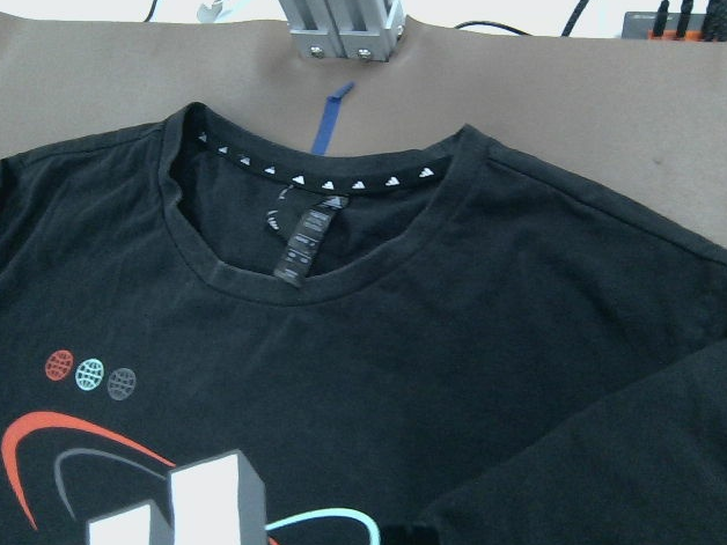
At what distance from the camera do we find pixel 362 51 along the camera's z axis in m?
0.328

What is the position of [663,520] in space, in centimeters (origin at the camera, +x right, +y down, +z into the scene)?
(11.1, 9.2, 19.8)

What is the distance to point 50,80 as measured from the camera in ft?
1.362

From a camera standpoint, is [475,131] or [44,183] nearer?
[475,131]

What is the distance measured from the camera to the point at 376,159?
12.02 inches

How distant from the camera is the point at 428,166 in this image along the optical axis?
0.295 metres

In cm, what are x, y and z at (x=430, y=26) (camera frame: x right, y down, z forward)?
(4.2, -15.4, 33.3)

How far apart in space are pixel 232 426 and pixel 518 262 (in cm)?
16.7

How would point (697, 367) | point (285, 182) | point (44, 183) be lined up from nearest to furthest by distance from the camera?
1. point (697, 367)
2. point (285, 182)
3. point (44, 183)

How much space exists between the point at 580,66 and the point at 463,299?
0.507ft

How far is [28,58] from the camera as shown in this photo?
0.432 meters

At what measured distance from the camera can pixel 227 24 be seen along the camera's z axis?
384 mm

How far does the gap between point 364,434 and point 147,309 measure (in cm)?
14.8

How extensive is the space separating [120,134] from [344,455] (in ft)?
0.872

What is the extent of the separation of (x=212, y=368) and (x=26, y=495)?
0.120m

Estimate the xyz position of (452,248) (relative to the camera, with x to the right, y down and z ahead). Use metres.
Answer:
(0.046, -0.013, 0.278)

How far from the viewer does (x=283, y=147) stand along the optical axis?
12.87 inches

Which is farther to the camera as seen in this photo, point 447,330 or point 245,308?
point 245,308

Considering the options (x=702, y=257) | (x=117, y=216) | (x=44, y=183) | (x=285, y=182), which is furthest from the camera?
(x=44, y=183)

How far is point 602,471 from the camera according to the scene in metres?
0.207

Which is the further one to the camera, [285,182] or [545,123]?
[285,182]

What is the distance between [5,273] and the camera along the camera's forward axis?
34.2 cm

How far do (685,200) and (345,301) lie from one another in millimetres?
176
